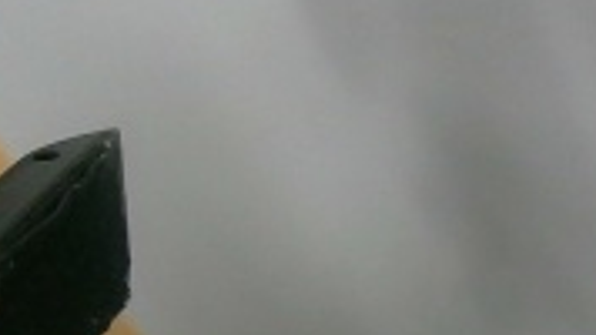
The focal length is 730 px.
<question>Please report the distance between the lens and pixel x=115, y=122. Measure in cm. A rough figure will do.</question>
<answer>20 centimeters</answer>
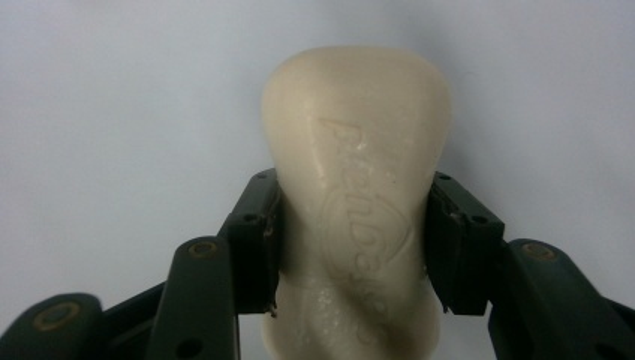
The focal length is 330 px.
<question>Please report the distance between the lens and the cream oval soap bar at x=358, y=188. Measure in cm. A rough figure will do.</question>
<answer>7 centimeters</answer>
